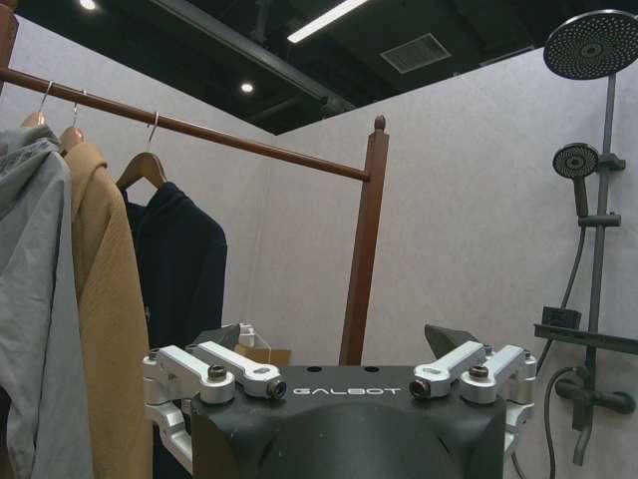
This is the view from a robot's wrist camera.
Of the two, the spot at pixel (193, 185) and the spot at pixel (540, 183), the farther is the spot at pixel (193, 185).
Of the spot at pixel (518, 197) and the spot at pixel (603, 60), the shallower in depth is the spot at pixel (603, 60).
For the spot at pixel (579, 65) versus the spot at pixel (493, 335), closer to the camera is the spot at pixel (579, 65).
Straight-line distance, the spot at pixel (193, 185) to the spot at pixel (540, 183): 5.7ft.
